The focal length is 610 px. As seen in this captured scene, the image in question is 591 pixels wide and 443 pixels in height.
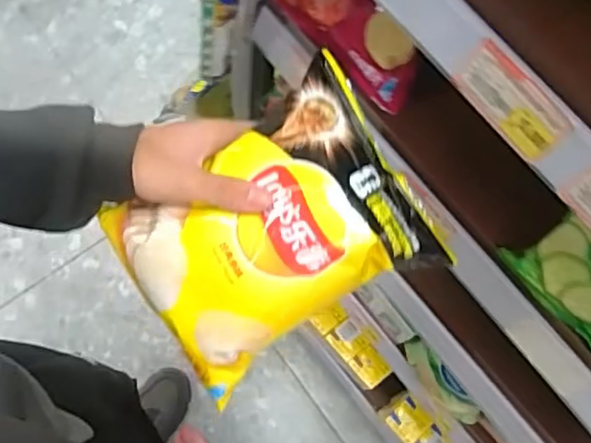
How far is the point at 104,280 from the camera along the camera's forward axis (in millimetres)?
1407

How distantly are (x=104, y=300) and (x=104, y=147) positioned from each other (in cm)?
105.6

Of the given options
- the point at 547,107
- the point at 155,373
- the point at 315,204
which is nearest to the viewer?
the point at 547,107

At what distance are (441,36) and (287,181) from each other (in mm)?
130

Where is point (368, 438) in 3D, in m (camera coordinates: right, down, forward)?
(0.158, 0.473, 1.338)

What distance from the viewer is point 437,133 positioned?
548 millimetres

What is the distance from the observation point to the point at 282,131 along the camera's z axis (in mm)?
403

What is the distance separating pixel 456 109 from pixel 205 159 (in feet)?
0.785

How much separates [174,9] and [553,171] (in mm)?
1450

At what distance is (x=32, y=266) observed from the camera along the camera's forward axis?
1421mm

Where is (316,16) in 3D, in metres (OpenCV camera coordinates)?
(0.019, -0.183, 0.548)

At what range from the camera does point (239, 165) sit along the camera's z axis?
0.413 m

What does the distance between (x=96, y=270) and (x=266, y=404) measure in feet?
1.622

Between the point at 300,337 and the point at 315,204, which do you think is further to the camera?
the point at 300,337

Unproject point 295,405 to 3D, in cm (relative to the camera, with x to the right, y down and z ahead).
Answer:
(-0.1, 40.9, 136.7)

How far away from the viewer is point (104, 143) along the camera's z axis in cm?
42.7

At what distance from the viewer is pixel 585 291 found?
1.511 ft

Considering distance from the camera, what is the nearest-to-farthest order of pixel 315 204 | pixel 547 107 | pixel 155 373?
1. pixel 547 107
2. pixel 315 204
3. pixel 155 373

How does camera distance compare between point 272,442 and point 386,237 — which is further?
point 272,442

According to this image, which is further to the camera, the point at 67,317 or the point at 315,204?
the point at 67,317

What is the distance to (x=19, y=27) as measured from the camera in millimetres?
1616

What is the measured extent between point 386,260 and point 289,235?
0.222 ft

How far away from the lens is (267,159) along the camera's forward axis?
0.406m
